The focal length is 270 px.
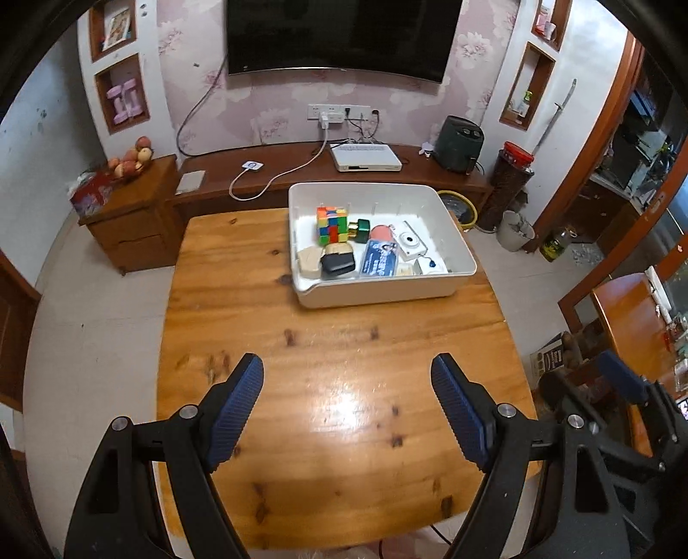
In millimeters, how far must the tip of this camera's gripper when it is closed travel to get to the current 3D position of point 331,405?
244

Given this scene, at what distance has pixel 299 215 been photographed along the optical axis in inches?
20.24

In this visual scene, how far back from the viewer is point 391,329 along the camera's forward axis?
41.2cm

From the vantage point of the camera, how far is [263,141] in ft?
3.87

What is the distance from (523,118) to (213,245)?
179.7 cm

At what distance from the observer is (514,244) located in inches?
55.18

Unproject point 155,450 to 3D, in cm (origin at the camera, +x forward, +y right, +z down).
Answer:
(5.9, -6.4, 5.5)

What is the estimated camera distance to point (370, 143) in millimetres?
1276

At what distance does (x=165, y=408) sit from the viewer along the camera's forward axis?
0.29 m

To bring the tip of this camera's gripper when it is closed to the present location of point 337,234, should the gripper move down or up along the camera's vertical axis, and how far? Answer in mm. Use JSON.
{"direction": "up", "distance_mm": 130}

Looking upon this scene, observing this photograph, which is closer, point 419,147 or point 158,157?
point 158,157

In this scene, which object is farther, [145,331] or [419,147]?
[419,147]

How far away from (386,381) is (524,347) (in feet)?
3.80

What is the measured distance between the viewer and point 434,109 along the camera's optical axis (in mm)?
1150

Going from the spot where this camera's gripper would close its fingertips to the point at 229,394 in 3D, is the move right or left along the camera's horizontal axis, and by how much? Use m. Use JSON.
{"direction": "left", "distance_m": 0.042}

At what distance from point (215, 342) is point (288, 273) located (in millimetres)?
171

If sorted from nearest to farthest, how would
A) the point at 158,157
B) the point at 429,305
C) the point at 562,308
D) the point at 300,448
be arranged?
the point at 300,448, the point at 429,305, the point at 158,157, the point at 562,308

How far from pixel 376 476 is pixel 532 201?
177.6 centimetres

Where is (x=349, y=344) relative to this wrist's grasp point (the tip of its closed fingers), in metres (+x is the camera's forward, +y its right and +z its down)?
(0.260, 0.007, 0.051)

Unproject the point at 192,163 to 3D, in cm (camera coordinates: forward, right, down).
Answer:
(109.1, -78.5, -64.3)

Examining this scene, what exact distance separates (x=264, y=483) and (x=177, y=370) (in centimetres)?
21.0

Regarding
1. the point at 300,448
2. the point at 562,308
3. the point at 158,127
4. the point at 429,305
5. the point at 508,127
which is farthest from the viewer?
the point at 562,308

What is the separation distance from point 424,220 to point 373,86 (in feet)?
3.16

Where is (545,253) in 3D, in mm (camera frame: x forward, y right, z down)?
(1477, 1433, -244)

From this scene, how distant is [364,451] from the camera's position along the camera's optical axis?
0.31 meters

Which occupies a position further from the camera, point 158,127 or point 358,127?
point 358,127

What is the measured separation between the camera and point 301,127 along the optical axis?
1.16 meters
